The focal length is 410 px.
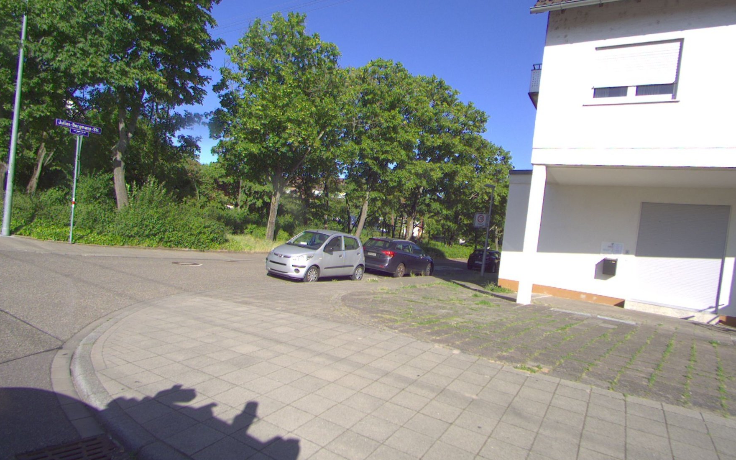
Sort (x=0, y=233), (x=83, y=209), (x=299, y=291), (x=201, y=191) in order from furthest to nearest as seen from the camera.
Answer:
(x=201, y=191) → (x=83, y=209) → (x=0, y=233) → (x=299, y=291)

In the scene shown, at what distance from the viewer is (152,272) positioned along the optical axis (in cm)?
1039

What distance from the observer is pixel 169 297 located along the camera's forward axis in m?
7.87

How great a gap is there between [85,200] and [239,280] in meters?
9.26

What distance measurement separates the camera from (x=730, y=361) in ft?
20.4

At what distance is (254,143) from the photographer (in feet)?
62.1

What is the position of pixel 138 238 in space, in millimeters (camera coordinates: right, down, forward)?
(-8429, 303, 15379)

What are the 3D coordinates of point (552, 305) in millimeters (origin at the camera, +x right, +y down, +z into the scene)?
(4926, 1924, 10797)

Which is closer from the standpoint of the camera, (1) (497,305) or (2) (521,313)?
(2) (521,313)

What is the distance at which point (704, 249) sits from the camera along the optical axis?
10563 millimetres

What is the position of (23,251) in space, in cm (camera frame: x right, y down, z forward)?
(-944, 57, 1156)

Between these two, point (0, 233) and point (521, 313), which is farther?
point (0, 233)

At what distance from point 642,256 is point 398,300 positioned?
24.0 ft

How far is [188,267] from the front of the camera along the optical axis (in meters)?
12.2

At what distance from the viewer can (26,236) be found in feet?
45.1

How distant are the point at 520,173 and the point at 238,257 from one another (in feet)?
37.7

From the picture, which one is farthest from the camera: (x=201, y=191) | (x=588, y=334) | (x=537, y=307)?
(x=201, y=191)

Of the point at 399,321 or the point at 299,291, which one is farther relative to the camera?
the point at 299,291

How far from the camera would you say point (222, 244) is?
1841 centimetres

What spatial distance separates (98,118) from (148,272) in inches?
401

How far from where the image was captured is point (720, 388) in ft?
15.2

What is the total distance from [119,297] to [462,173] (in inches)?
1010

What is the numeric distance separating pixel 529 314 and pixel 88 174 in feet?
53.5
